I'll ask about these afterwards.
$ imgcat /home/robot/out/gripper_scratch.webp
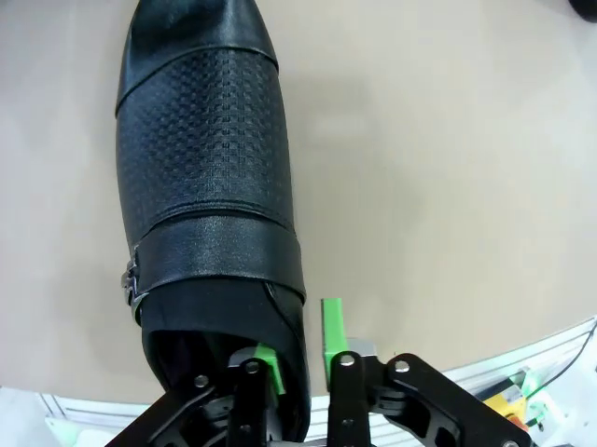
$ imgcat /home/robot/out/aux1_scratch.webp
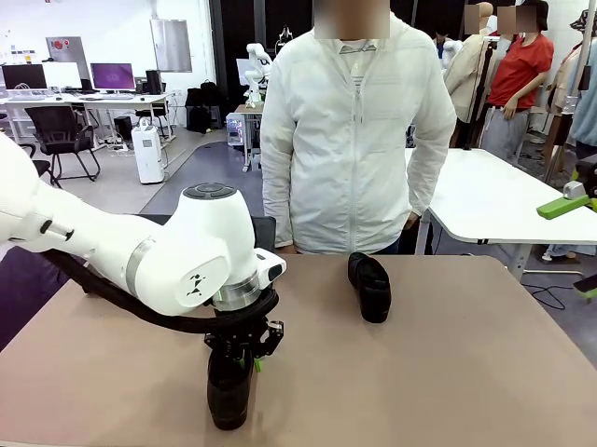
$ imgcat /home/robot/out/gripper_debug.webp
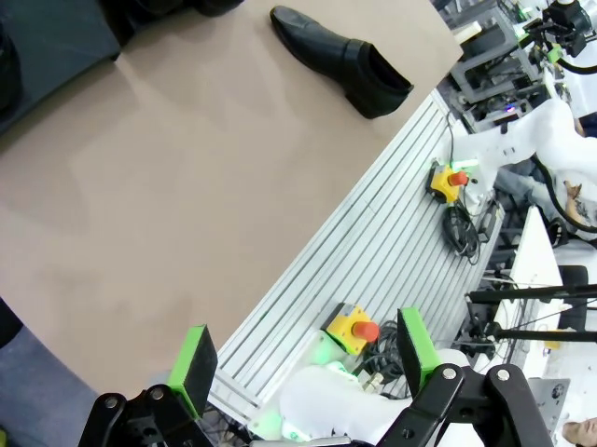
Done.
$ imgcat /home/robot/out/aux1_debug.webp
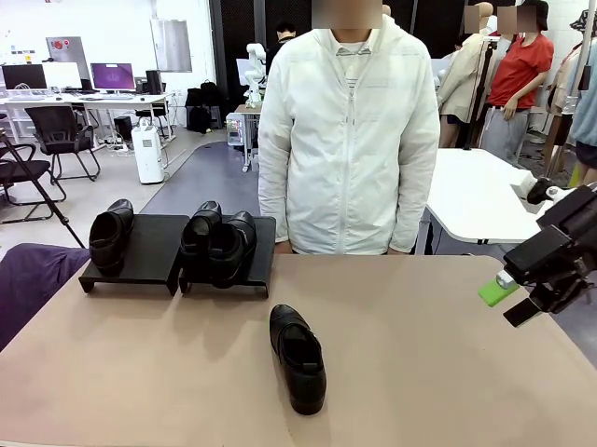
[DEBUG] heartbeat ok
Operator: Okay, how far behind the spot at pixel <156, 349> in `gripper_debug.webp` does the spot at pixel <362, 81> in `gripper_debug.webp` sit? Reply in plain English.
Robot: About 133 millimeters further away.
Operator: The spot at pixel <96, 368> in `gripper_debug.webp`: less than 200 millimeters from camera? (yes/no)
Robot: no
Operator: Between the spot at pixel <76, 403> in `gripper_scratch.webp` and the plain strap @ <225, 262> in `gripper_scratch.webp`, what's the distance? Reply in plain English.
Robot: roughly 516 millimeters
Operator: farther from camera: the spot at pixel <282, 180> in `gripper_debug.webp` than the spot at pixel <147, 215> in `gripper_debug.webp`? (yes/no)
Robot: yes
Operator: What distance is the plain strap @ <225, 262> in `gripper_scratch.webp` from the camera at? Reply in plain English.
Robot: Depth: 111 millimeters.
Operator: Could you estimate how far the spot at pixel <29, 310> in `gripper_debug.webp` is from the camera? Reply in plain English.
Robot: 291 millimeters or so.
